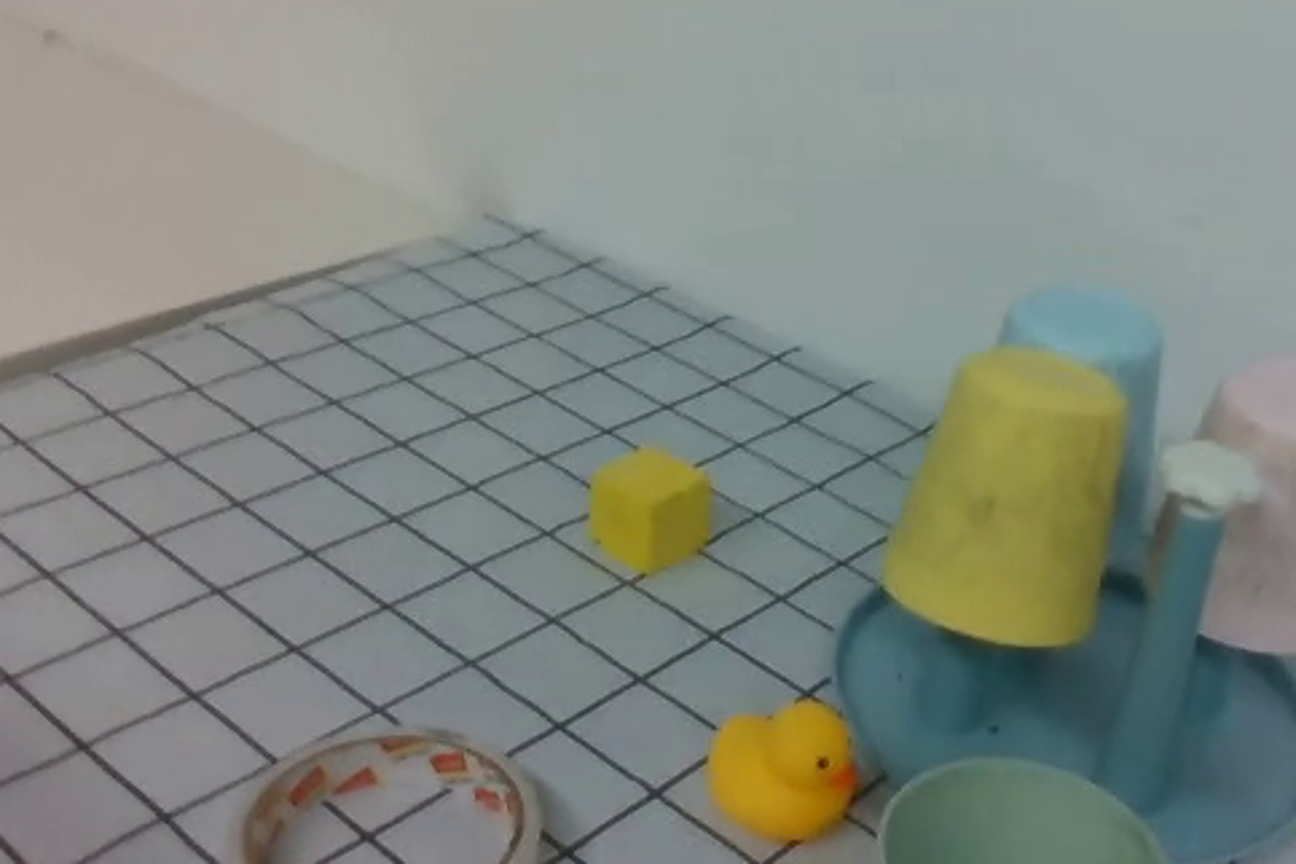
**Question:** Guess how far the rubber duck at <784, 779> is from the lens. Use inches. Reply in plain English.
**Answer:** From the lens, the rubber duck at <784, 779> is about 19.4in away.

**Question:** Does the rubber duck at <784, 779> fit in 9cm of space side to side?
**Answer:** yes

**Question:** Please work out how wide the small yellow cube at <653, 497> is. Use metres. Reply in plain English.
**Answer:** The real-world width of the small yellow cube at <653, 497> is close to 0.044m.

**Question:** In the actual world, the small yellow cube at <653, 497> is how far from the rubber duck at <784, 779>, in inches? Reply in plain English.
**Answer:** Straight-line distance, the small yellow cube at <653, 497> to the rubber duck at <784, 779>: 5.5in.

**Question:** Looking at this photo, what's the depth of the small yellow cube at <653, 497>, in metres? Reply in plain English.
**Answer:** The distance between the lens and the small yellow cube at <653, 497> is 0.594m.

